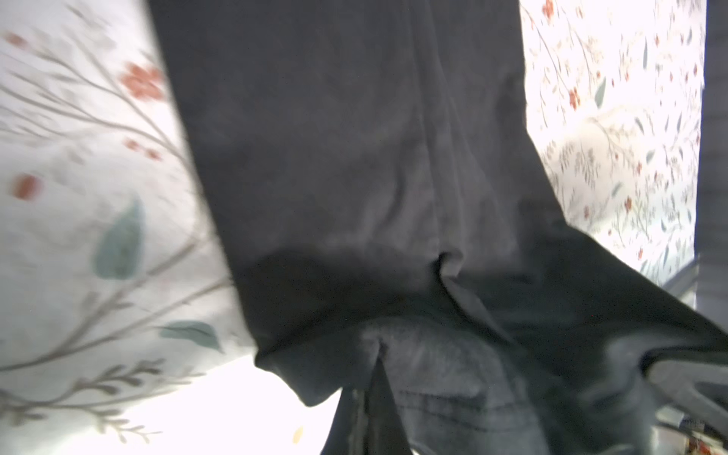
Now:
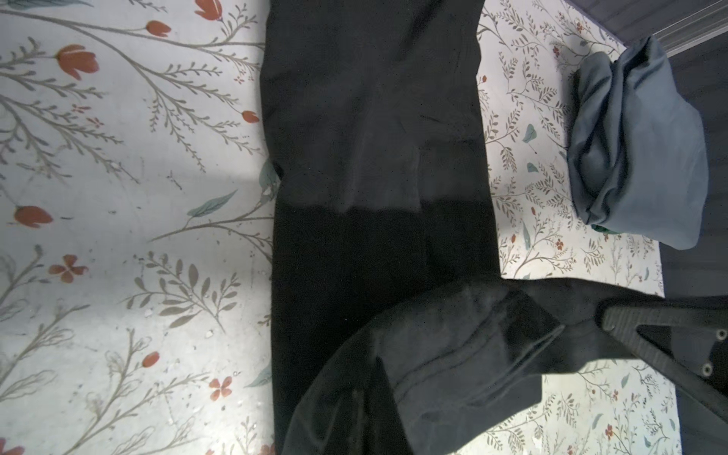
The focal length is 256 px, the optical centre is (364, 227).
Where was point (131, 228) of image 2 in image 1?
out of view
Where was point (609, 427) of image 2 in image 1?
[629, 200]
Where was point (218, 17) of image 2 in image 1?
out of view
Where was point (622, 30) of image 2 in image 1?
out of view
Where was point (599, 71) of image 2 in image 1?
out of view
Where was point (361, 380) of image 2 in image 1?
on the gripper
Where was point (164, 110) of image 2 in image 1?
out of view
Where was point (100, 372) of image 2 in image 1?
out of view
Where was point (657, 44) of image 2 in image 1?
out of view
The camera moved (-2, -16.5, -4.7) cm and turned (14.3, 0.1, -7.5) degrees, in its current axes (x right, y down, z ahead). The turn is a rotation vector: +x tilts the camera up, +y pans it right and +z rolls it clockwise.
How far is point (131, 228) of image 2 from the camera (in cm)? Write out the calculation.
Match in image 1: out of view, so can't triangulate
Estimated depth ~ 13.3 cm
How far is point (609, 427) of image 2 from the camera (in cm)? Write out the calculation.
Match in image 1: (629, 200)
Lens distortion: small, but non-square pixels can throw off triangulation
Estimated depth ~ 34.2 cm
